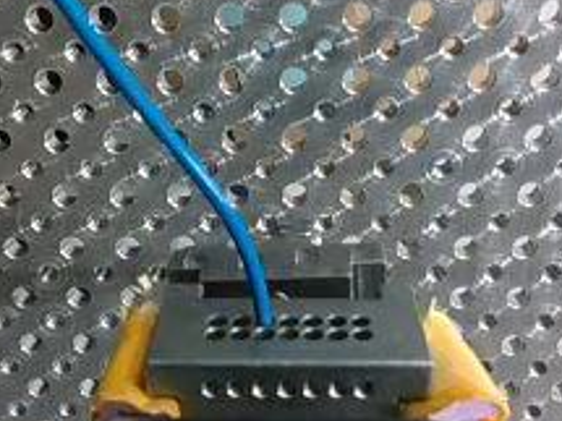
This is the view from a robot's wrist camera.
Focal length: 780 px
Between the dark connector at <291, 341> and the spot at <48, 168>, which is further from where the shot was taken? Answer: the spot at <48, 168>
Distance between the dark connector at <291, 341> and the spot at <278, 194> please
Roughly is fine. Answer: 157 mm
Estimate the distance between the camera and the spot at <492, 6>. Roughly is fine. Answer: 247 mm
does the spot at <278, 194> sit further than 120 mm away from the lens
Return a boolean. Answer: true
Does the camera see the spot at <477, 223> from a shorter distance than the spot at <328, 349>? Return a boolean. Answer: false
